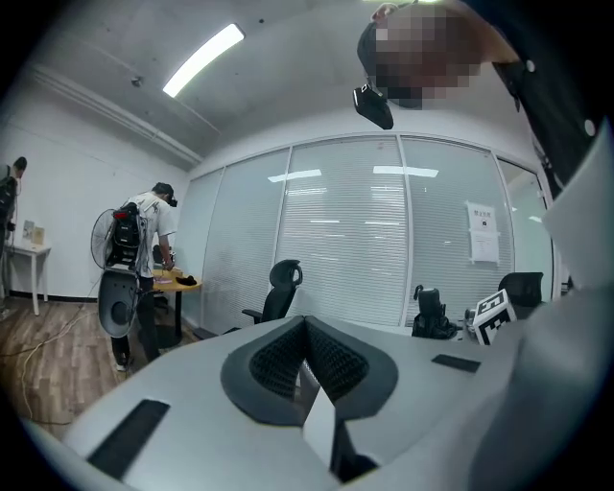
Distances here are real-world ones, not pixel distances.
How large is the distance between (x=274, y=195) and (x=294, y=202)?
0.794ft

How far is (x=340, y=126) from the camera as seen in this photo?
4.046 ft

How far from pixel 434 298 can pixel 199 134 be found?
3699 millimetres

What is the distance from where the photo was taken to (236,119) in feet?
6.366

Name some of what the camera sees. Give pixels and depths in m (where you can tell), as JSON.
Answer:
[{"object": "person", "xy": [151, 224]}, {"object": "office chair", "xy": [429, 315], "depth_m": 0.184}]

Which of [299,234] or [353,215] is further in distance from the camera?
[299,234]

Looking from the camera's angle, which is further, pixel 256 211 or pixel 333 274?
pixel 256 211

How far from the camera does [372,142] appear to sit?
1112mm

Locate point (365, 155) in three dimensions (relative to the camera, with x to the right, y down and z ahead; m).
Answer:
(0.529, -0.803, 1.123)

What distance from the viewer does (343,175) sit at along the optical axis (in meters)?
1.167

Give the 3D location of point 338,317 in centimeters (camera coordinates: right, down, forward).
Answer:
(25.0, 56.3, 103.8)

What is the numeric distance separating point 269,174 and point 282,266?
111.3cm

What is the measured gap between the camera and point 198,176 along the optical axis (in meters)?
2.028

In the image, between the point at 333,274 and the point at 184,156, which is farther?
the point at 184,156

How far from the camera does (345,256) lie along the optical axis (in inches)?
42.58

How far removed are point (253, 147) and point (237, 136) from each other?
0.584m

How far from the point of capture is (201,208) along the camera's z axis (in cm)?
183.0

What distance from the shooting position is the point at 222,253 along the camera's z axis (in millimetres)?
1538
